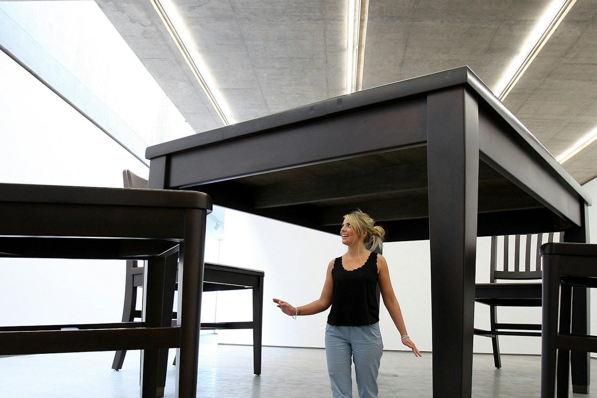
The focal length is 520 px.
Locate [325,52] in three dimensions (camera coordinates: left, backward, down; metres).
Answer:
(-0.26, -5.04, -1.37)

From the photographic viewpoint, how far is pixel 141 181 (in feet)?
8.39

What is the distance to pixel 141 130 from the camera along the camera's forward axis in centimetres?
672

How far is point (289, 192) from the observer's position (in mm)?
1775

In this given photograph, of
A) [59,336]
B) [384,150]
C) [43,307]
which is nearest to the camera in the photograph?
[59,336]

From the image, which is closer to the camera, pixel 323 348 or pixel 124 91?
pixel 323 348

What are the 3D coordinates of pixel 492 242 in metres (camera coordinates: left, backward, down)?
(-1.04, -2.75, 0.24)

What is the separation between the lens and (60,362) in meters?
2.66

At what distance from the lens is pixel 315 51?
503 cm

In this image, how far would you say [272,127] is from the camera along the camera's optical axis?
123 cm

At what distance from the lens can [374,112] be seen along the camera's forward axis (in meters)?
1.12

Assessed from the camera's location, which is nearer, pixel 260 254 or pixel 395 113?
pixel 395 113

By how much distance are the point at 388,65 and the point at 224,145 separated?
13.3 ft

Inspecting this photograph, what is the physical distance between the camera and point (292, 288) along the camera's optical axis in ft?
17.2

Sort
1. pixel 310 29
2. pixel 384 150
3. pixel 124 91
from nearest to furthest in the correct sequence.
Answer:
pixel 384 150
pixel 310 29
pixel 124 91

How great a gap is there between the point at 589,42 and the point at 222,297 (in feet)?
13.5

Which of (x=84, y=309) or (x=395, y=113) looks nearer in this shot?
(x=395, y=113)

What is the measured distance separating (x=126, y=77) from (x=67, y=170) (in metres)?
2.11

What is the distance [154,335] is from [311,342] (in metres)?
4.38

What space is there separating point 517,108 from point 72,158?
450 centimetres

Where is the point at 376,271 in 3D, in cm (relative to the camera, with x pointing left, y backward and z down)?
(-16, -108, 15)

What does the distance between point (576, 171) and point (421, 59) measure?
3749 mm

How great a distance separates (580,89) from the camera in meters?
5.17
